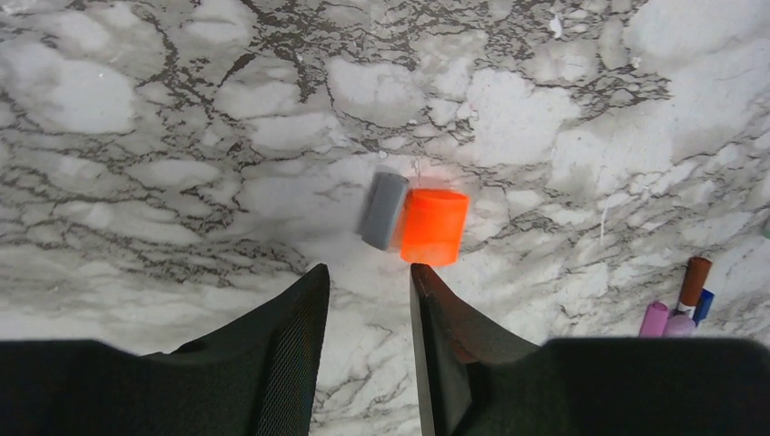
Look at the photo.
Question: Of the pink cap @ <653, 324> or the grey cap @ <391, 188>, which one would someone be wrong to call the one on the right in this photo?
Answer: the grey cap

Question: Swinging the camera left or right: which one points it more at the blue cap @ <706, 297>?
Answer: right

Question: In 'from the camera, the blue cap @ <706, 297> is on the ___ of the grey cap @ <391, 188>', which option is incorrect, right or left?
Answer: left

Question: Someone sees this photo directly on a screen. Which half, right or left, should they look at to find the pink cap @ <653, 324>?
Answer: right

